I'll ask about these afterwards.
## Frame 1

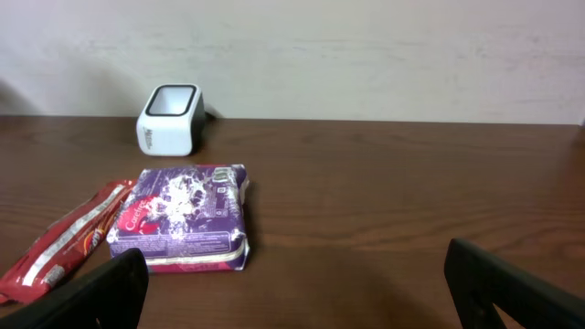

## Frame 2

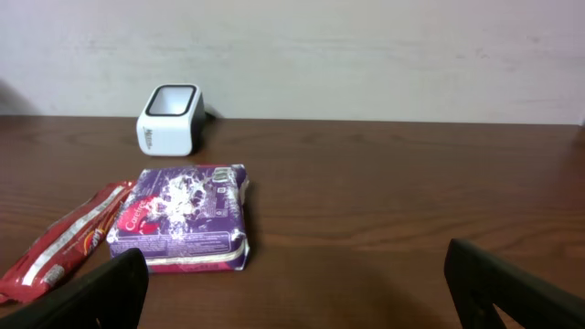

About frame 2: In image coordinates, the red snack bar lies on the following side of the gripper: left.
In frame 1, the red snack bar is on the left.
